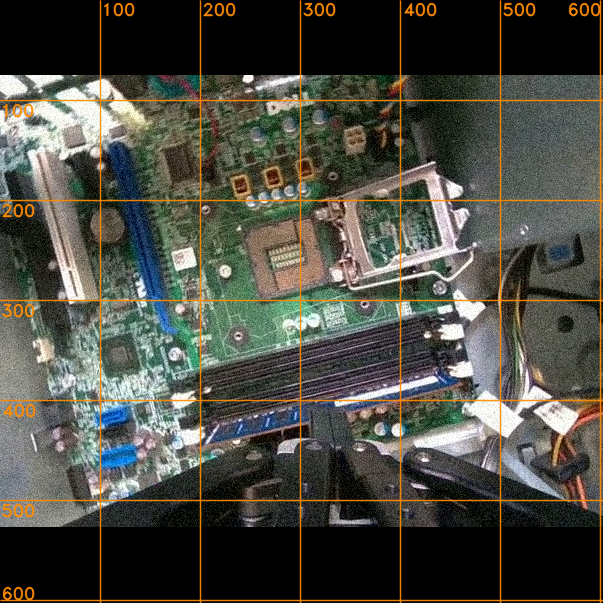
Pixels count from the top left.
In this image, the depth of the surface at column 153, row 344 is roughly 0.219 m.
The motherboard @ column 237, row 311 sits 0.216 m from the camera.
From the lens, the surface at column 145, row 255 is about 0.209 m away.
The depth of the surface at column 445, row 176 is 0.199 m.
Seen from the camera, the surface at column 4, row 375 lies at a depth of 0.199 m.
